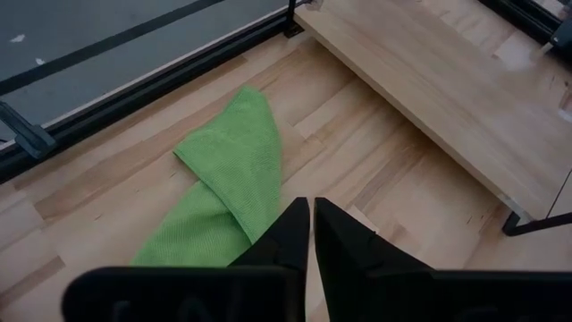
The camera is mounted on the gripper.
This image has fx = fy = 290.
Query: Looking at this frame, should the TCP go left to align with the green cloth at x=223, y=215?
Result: yes
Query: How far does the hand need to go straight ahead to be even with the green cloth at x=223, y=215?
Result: about 14.9 cm
